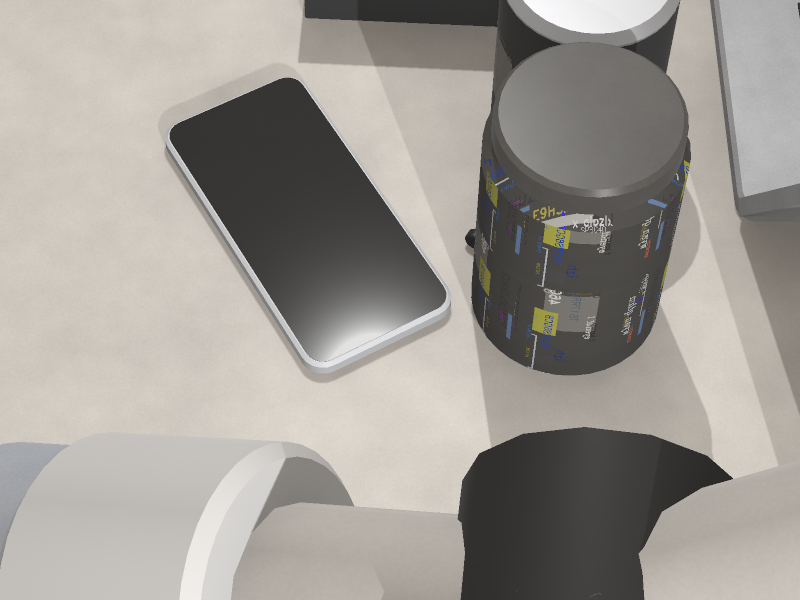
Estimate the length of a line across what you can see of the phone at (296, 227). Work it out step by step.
Actual size: about 7.2 cm
Opposite edges: (239, 264), (372, 179)
Apparent size = sqrt((372 - 239)^2 + (264 - 179)^2) = 158 px
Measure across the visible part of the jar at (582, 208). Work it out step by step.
Actual size: about 7.7 cm
Opposite edges: (478, 201), (678, 216)
Apparent size = sqrt((678 - 478)^2 + (216 - 201)^2) = 201 px
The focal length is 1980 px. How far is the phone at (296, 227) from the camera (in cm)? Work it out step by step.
Distance = focal length * actual size / apparent size = 1980 * 7.2 / 158 = 90.2 cm
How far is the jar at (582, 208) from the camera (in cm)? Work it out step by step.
Distance = focal length * actual size / apparent size = 1980 * 7.7 / 201 = 75.9 cm
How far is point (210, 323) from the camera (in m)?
0.842
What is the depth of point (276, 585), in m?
0.391
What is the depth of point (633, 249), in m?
0.751
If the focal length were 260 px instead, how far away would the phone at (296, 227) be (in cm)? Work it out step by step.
Distance = focal length * actual size / apparent size = 260 * 7.2 / 158 = 11.8 cm
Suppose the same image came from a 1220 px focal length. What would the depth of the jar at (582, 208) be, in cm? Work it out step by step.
Distance = focal length * actual size / apparent size = 1220 * 7.7 / 201 = 46.7 cm
